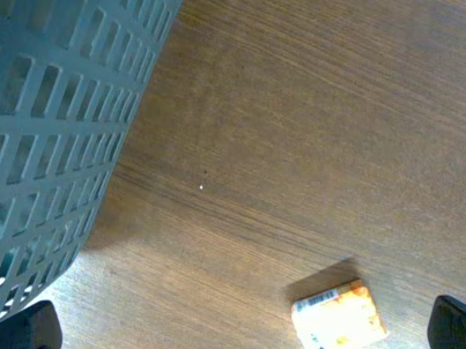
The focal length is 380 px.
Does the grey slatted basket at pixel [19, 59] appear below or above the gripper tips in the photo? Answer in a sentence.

The grey slatted basket at pixel [19, 59] appears above the gripper tips in the photo.

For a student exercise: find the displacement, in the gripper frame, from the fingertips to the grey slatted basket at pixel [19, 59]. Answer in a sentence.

Your fingertips get to the grey slatted basket if you move the hand 0.094 m to the left, 0.052 m up and 0.090 m forward.

